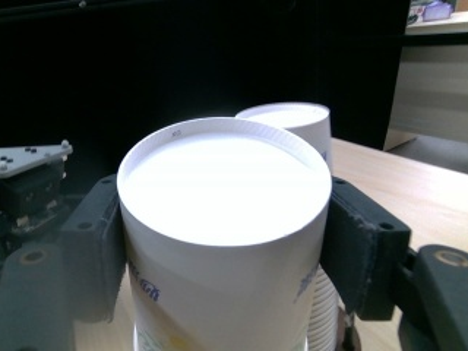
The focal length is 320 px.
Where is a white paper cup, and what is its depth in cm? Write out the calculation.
Pixel: (224, 179)
Edges: (126, 234), (322, 234)
Size in pixels = 322 − 126 = 196 px
Physical size ≈ 4.7 cm
Distance = focal length × physical size / size in pixels = 320 × 4.7 / 196 = 7.7 cm
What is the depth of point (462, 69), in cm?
127.2
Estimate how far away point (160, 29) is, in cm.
119.6
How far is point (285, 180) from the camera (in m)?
0.083
